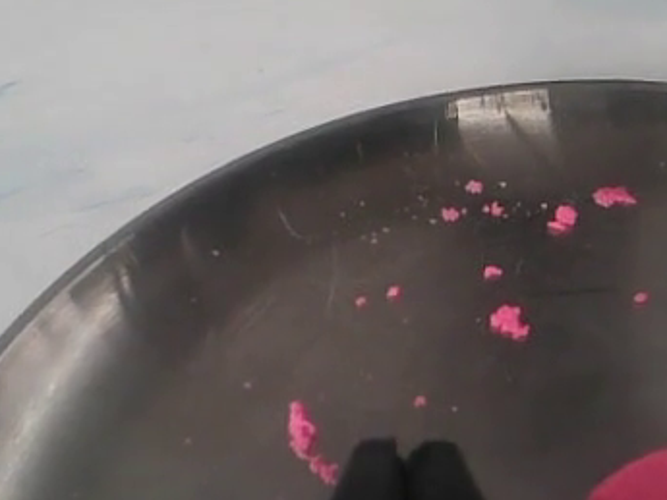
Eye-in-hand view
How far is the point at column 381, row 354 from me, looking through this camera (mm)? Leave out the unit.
194
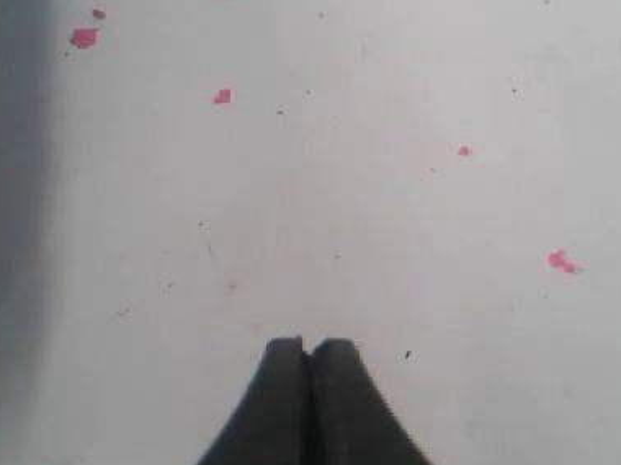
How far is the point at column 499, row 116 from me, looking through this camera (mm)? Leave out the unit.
298
